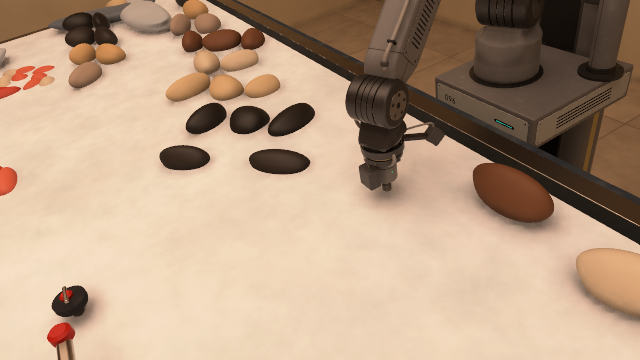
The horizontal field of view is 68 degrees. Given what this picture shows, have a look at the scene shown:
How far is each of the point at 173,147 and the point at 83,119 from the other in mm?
427

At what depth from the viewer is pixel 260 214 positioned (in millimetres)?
808

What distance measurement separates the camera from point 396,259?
67.8 centimetres

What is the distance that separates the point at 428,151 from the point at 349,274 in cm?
31.4

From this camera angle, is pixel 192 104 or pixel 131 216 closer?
pixel 131 216

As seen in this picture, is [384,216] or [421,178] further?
[421,178]

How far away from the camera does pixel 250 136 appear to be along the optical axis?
1019 millimetres

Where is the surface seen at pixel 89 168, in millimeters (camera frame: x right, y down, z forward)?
(-503, -25, 1029)

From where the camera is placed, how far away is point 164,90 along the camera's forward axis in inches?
50.79

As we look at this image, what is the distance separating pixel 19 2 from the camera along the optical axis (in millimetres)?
3073

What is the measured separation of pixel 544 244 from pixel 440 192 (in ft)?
0.59

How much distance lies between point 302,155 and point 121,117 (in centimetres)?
57.5

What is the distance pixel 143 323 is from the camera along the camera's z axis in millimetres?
665

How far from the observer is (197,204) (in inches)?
33.88

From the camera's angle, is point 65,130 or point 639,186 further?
point 639,186

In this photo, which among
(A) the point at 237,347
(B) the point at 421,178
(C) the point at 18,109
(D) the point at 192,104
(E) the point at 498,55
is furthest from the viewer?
(C) the point at 18,109

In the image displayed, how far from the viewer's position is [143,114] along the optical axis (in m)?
1.20

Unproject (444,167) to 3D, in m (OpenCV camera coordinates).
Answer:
(0.217, -0.022, 0.823)

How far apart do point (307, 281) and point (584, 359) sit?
349 millimetres

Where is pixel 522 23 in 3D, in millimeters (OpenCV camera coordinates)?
(416, -321, 969)

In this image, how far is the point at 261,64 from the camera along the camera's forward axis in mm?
1317

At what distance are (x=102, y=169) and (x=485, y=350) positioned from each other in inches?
33.04

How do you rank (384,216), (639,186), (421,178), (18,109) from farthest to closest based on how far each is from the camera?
(639,186) → (18,109) → (421,178) → (384,216)
